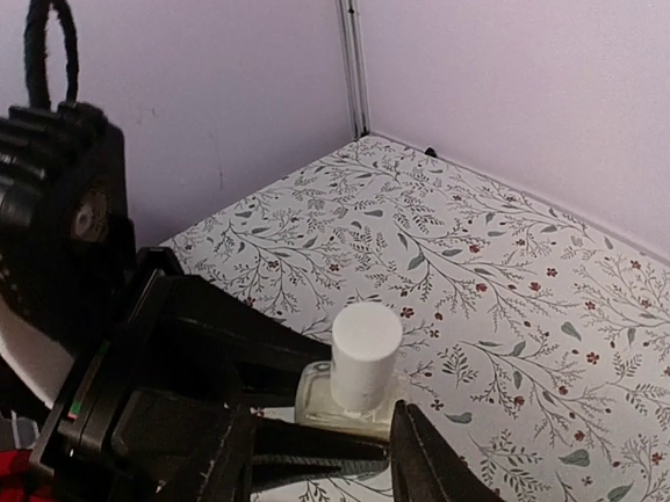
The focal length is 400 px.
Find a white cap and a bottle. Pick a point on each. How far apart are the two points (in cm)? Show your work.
White cap: pixel (367, 330), depth ≈ 8.1 cm
Bottle: pixel (350, 392), depth ≈ 9.0 cm
Difference in the image plane ≈ 1.8 cm
Depth difference = 9.0 - 8.1 = 0.9 cm
Straight-line distance = sqrt(difference in the image plane^2 + depth difference^2) = sqrt(1.8^2 + 0.9^2) = 2.0 cm
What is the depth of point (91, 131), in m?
0.068
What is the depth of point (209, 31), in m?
0.620
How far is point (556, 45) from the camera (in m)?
0.465
